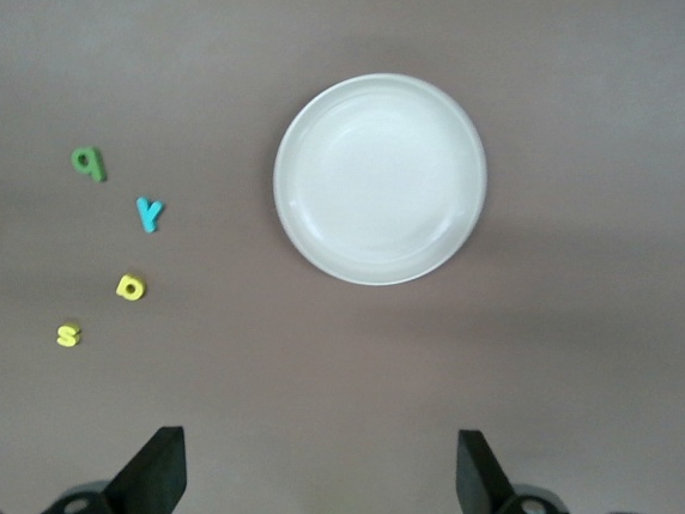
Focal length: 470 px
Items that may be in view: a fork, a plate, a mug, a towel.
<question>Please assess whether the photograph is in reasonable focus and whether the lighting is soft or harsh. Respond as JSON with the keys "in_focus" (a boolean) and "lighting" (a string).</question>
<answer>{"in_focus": true, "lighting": "soft"}</answer>
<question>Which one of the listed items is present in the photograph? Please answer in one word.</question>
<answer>Plate</answer>
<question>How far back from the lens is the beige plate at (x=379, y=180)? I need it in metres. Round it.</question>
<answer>It's 0.46 m away.</answer>
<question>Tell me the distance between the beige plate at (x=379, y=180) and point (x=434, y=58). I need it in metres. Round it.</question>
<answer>Looks like 0.12 m.</answer>
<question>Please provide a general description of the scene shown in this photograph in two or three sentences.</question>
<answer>A round white plate rests on a plain greyish-brown surface, viewed from above. To its left are four small colourful letter-shaped pieces: one green, one blue and two yellow. Two dark gripper fingers are visible at the bottom edge of the image.</answer>
